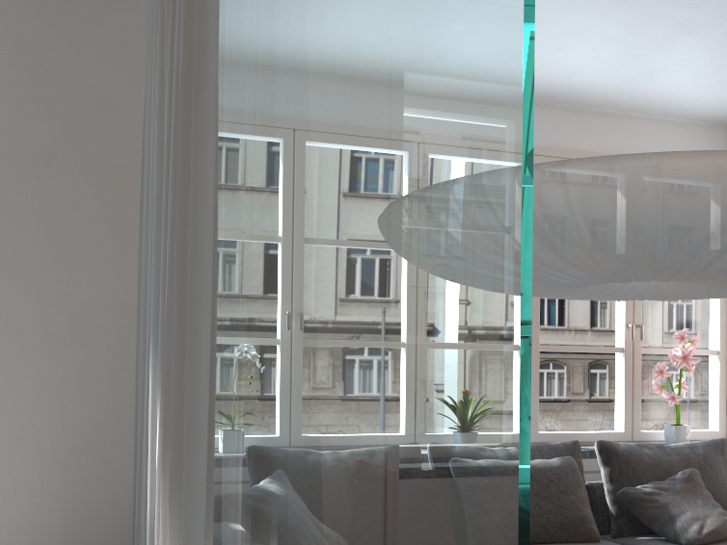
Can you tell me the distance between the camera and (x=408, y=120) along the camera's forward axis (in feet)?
2.65

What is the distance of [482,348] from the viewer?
2.06ft

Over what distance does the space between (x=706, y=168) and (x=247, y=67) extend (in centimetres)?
90

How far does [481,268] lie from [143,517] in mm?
1911

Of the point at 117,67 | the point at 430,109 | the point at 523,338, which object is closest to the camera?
the point at 523,338

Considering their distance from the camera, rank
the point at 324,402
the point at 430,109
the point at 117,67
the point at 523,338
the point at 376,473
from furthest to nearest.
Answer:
1. the point at 117,67
2. the point at 324,402
3. the point at 376,473
4. the point at 430,109
5. the point at 523,338

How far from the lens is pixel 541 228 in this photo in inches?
73.1

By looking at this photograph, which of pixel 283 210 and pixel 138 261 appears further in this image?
pixel 138 261

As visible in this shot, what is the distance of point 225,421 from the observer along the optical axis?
1.83 meters

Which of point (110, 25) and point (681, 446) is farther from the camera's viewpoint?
point (681, 446)

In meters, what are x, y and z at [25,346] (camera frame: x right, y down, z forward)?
(-1.24, 0.27, 3.14)

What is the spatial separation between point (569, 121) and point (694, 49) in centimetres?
96

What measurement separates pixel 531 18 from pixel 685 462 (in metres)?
4.16

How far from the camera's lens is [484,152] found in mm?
644

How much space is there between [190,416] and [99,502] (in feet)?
5.99

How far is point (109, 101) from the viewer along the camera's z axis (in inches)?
131

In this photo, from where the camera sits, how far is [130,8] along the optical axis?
340cm

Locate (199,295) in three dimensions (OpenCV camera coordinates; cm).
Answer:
(-30, 4, 159)

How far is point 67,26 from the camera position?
3.32 meters

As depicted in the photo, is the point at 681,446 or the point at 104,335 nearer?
the point at 104,335

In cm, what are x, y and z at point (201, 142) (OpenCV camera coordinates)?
(-30, -24, 164)

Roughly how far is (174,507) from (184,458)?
0.09m

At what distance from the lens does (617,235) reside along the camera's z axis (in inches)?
71.3
